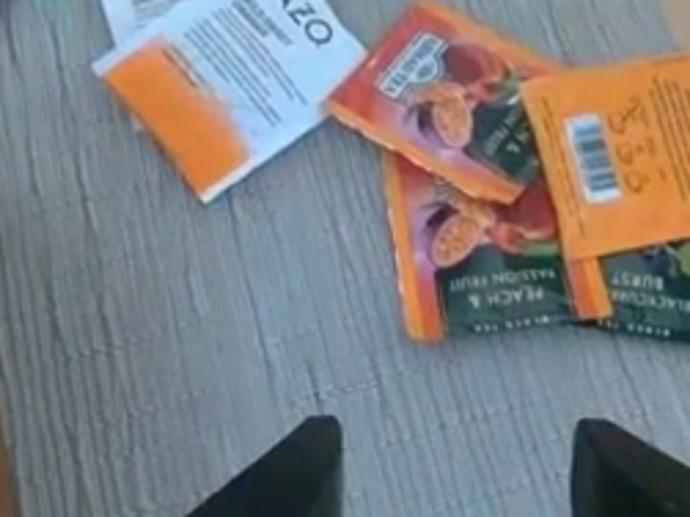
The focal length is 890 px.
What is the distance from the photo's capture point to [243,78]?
1.035 feet

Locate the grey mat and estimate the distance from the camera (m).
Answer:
(325, 383), 0.285 m

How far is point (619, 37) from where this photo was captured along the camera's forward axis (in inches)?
13.03

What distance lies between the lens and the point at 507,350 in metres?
0.286

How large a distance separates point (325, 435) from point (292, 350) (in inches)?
7.51

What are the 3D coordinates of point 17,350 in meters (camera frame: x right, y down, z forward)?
(-0.107, 0.031, 0.293)

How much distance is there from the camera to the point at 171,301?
297mm

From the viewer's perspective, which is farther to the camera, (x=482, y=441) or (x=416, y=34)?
(x=416, y=34)

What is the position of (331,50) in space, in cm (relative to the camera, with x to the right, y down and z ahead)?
(-0.5, -7.3, 32.4)

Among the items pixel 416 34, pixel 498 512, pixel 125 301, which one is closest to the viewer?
pixel 498 512

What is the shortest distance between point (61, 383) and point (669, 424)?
19.5cm

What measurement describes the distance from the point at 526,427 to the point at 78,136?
186mm

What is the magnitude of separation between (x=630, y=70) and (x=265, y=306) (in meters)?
0.149

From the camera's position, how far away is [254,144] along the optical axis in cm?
31.0

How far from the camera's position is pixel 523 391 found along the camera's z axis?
0.922 feet

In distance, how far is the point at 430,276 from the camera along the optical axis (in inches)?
11.50

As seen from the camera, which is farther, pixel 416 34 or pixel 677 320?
pixel 416 34

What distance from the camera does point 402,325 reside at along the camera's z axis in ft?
0.956
